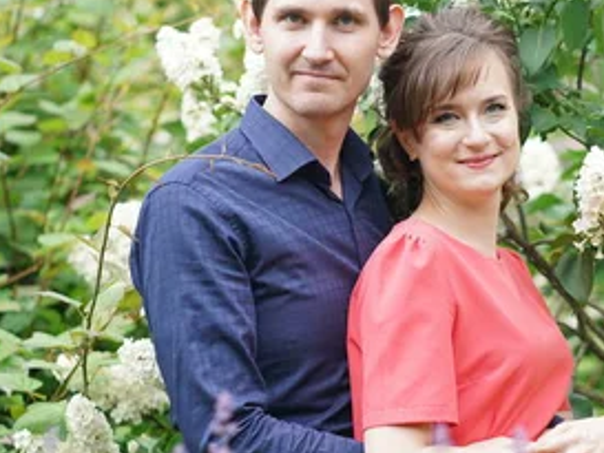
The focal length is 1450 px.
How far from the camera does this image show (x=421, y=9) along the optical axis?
10.4ft

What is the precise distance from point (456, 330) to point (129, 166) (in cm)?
192

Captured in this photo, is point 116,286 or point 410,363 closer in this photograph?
point 410,363

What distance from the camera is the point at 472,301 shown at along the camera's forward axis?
2.53m

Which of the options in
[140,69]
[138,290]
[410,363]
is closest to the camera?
[410,363]

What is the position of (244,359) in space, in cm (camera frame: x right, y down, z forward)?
(-10, 23, 252)

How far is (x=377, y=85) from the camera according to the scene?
316 centimetres

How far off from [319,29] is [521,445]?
2.80 ft

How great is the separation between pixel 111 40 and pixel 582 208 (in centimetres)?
187

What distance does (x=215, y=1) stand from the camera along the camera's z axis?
5147 mm

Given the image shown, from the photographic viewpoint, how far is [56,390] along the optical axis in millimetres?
3216

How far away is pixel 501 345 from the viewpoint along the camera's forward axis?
252cm

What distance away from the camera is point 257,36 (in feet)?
9.43

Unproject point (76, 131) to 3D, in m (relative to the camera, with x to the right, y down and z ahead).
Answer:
(-0.66, -0.28, 4.34)

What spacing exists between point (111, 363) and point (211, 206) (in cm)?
64

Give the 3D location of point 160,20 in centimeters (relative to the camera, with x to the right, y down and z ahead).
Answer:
(-45, -66, 468)

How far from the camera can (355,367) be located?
257cm

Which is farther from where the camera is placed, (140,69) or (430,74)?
(140,69)

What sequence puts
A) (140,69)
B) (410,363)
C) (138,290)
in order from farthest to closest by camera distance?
(140,69) → (138,290) → (410,363)

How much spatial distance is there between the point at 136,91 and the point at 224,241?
7.44ft

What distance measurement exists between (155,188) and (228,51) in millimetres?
1643

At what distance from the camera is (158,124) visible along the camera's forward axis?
4389 mm
